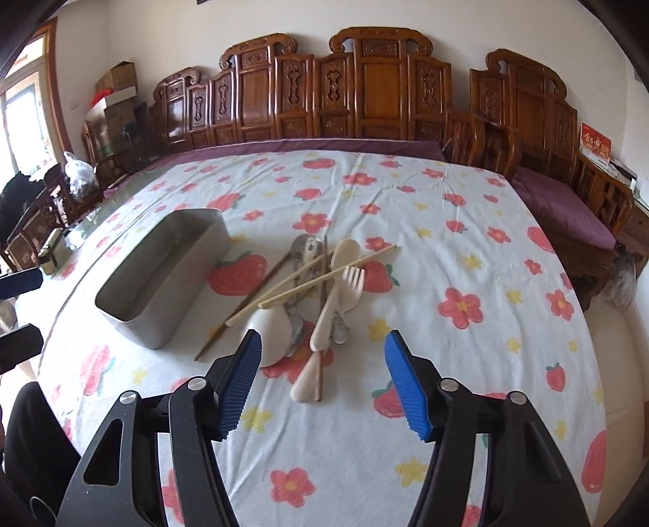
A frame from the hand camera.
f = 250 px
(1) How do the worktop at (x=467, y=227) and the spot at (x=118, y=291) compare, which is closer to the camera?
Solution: I'd say the spot at (x=118, y=291).
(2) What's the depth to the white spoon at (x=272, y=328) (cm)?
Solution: It's 21.7 cm away.
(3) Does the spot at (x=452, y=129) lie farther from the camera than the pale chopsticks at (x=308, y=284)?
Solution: yes
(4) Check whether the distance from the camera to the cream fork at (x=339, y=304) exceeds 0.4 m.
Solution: no
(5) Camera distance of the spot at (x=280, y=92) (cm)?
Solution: About 108.6 cm from the camera.
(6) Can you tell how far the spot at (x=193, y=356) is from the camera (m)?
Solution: The camera is 0.224 m from the spot at (x=193, y=356).
